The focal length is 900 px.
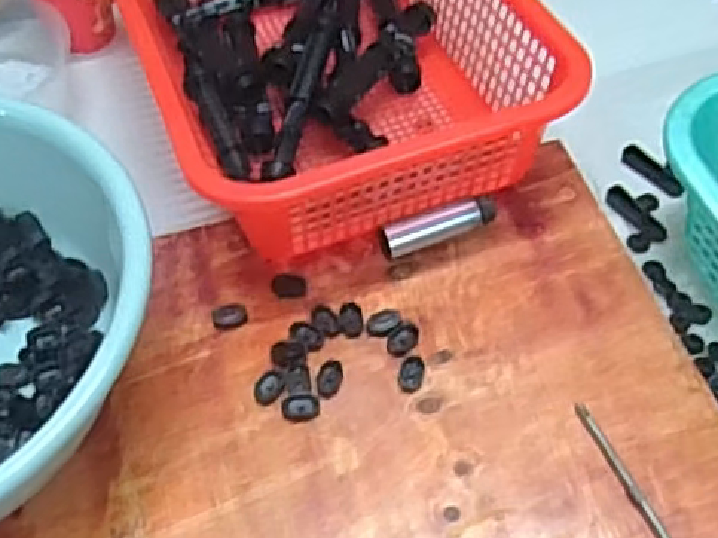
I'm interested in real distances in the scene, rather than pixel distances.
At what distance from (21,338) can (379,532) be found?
0.812 ft

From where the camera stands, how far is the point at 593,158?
0.63 m

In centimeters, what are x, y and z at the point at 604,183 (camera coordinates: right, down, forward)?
(16.6, -5.7, 61.7)

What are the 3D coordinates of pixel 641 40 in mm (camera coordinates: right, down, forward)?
(231, -186, 756)

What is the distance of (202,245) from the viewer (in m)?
0.59

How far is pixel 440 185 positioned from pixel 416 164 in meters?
0.04

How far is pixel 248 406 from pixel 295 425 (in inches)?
1.18

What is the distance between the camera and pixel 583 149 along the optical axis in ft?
2.10

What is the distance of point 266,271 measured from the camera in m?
0.57

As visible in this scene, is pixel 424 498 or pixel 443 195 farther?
pixel 443 195

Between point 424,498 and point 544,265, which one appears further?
point 544,265

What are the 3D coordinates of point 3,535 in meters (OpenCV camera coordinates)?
(-0.191, 0.144, 0.468)

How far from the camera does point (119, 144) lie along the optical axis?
68.0cm

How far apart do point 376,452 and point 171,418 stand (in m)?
0.12

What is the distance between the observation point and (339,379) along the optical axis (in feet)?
1.70

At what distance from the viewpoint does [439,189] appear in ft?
1.88

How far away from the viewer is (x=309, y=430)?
0.50 metres

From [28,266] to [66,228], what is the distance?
3.4 centimetres

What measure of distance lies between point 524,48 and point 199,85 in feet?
0.72

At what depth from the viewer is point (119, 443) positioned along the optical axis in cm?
49.9
